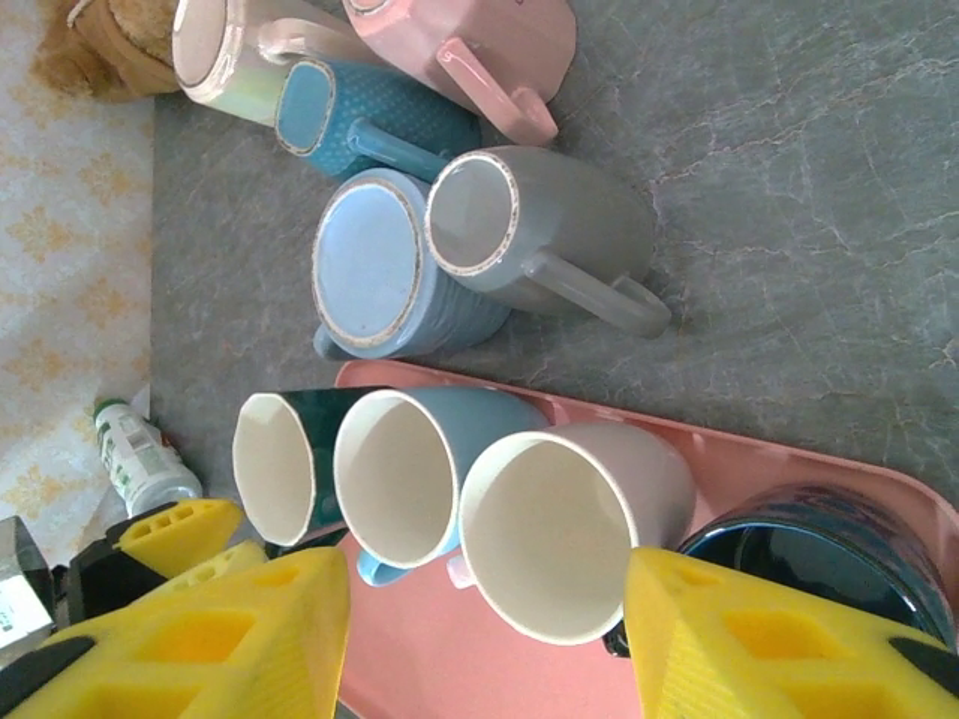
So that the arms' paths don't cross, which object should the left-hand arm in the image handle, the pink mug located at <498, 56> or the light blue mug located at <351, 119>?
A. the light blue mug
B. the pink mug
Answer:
A
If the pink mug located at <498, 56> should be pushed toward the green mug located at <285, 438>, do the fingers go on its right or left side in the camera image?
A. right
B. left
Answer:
A
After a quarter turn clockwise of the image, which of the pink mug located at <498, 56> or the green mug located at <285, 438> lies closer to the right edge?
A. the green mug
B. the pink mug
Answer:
B
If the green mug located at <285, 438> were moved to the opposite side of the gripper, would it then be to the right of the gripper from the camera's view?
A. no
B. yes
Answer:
B
